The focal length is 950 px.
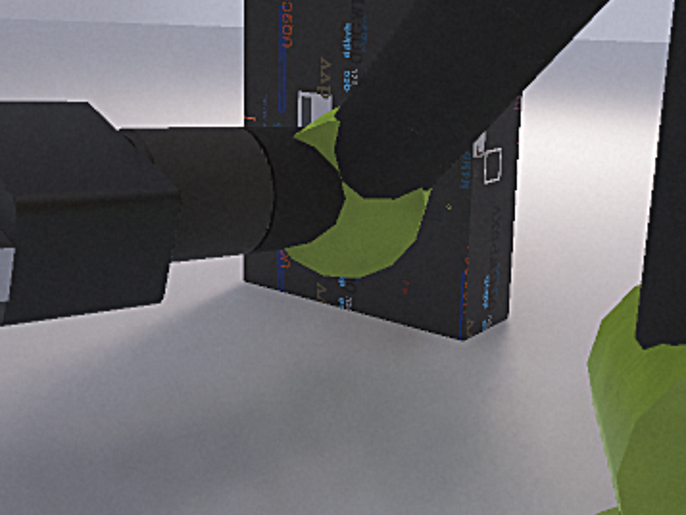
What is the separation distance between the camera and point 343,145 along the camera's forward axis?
457 millimetres

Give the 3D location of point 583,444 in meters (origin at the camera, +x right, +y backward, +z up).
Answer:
(0.125, -0.491, -0.098)

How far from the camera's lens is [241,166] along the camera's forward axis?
1.430 feet

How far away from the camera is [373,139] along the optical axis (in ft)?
1.431

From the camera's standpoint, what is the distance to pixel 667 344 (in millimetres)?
284

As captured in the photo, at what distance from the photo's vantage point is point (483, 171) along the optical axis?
24.07 inches

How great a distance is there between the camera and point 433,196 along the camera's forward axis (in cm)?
62.5

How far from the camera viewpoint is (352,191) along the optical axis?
468mm

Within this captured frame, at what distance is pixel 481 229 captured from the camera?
24.54 inches

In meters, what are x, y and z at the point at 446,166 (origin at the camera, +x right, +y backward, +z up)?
(0.049, -0.447, 0.043)

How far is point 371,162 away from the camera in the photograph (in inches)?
17.61
